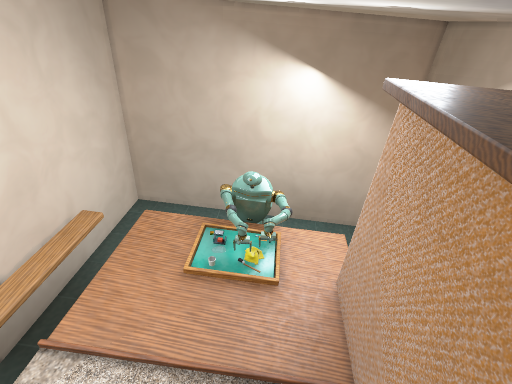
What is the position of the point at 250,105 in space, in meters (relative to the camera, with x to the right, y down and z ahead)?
(-0.062, -0.976, 3.084)

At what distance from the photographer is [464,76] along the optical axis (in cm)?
219.9

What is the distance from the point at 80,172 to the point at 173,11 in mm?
1821

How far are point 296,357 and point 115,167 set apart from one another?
112.16 inches

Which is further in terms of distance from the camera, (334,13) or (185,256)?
(334,13)

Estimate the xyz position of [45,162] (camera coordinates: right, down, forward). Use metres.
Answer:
(-1.731, -0.243, 2.248)

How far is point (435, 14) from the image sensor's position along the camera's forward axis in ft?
5.947

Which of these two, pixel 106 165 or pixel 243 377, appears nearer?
pixel 243 377

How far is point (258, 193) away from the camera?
241.5 cm

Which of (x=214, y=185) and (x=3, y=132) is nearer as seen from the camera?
(x=3, y=132)

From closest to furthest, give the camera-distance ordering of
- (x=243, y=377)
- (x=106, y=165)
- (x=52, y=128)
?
(x=243, y=377)
(x=52, y=128)
(x=106, y=165)

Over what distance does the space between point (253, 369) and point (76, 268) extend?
224.1cm

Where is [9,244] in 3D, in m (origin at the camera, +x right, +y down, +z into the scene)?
(-1.817, 0.387, 2.015)

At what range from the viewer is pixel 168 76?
300.6cm

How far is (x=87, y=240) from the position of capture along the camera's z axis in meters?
2.912

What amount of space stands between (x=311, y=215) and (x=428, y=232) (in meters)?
2.831

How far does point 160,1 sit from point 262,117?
1489 mm

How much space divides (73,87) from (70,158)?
0.637 meters

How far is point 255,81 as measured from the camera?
2.944 m

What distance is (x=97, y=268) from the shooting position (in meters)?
2.861

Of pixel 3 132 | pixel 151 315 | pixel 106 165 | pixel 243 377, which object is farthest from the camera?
pixel 106 165

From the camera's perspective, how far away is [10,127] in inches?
75.38

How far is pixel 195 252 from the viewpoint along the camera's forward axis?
217.3cm
